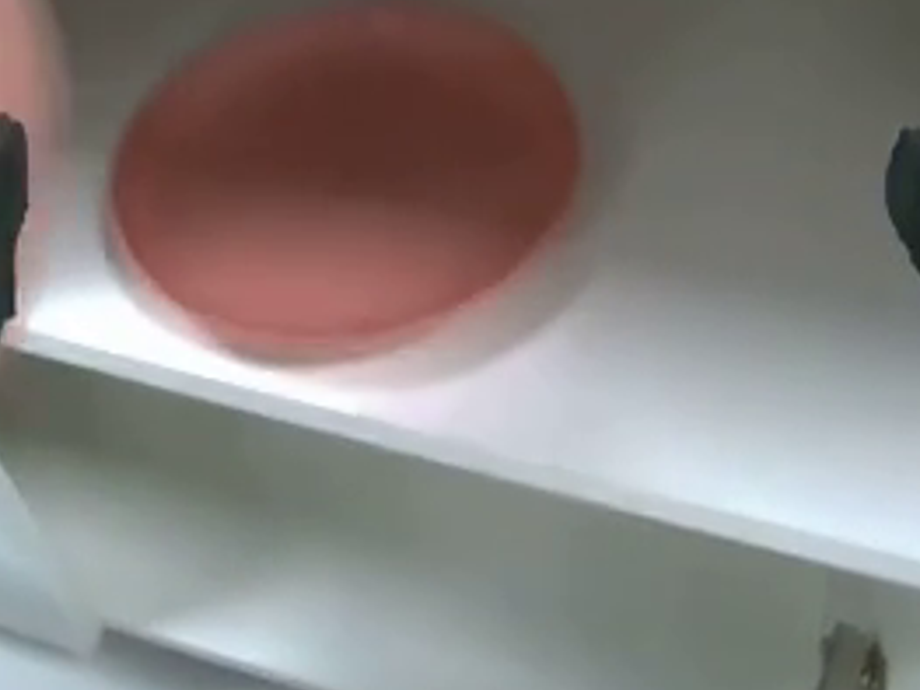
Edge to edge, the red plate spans 176 millimeters.
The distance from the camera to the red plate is 433 millimeters.
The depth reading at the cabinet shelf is 377 millimeters.
